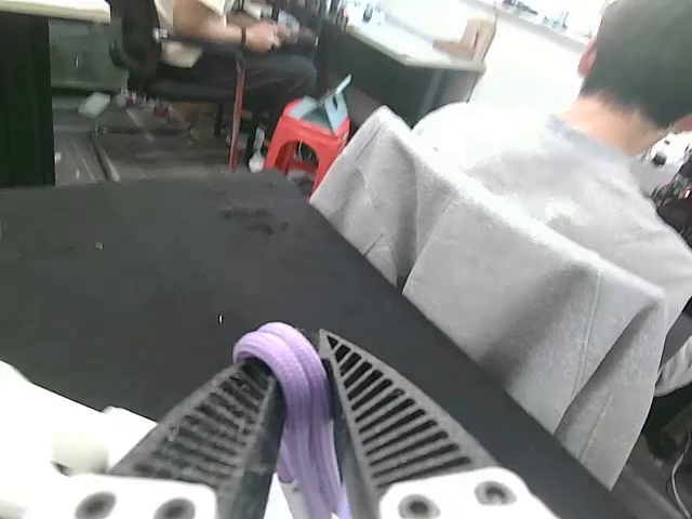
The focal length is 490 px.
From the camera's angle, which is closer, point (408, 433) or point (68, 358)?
point (408, 433)

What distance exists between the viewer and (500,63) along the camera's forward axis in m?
2.379

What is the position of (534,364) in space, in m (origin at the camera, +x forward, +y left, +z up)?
(0.623, -0.230, -0.134)

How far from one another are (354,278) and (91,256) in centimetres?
31.8

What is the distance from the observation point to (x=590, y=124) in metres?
0.670

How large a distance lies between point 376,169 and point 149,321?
0.379 metres

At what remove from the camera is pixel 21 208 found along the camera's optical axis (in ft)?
1.901

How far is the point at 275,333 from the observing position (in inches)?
4.74

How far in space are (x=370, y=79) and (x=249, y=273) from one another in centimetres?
187.8

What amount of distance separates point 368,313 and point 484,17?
2.201 meters

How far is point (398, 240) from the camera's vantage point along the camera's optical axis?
720mm

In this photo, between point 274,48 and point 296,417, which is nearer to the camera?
point 296,417

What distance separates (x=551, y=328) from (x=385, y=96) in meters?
1.938

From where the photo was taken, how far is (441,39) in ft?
8.073

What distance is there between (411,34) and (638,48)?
2020 mm

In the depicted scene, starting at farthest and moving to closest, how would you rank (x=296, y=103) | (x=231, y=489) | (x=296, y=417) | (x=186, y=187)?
(x=296, y=103), (x=186, y=187), (x=296, y=417), (x=231, y=489)

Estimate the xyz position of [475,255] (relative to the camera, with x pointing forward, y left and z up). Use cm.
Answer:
(62.8, -15.5, 0.6)

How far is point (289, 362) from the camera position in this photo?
114 millimetres

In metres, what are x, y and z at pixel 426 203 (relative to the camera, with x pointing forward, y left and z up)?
(0.666, -0.098, 0.077)

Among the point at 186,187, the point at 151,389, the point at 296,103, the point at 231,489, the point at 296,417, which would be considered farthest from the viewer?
the point at 296,103

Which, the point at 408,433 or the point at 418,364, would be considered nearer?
the point at 408,433

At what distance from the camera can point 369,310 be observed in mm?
623

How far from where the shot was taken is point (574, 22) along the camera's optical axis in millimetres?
2141
